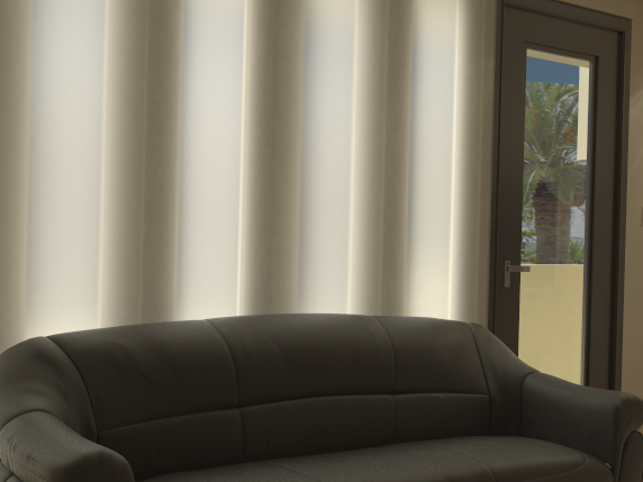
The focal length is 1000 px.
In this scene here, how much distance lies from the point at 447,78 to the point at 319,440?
1.83 m

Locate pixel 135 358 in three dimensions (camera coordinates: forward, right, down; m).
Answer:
(3.37, -0.61, 0.39)

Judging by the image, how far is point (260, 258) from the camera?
4039 mm

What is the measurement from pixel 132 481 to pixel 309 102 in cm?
197

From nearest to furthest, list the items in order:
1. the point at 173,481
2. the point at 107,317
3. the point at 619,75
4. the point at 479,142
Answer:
the point at 173,481
the point at 107,317
the point at 479,142
the point at 619,75

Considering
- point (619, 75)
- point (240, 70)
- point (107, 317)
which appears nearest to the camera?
point (107, 317)

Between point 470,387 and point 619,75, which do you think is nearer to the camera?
point 470,387

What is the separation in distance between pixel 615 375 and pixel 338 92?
2260 millimetres

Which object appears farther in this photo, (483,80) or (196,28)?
(483,80)

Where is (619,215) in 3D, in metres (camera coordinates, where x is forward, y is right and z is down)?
(5.25, 1.60, -0.14)

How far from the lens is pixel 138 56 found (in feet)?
12.3

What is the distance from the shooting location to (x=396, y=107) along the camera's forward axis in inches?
173

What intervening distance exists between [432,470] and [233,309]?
1.11 m

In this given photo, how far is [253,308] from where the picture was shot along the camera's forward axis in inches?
158

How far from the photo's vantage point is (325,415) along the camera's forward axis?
3.68m

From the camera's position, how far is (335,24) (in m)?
4.23

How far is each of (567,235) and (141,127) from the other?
7.85 feet

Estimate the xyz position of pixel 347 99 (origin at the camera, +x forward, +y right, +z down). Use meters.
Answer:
(4.27, 0.11, -0.60)

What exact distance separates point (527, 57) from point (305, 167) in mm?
1490

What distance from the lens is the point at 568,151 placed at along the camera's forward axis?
201 inches

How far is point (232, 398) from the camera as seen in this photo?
138 inches

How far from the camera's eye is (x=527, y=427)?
13.4 feet

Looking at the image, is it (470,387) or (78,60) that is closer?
(78,60)
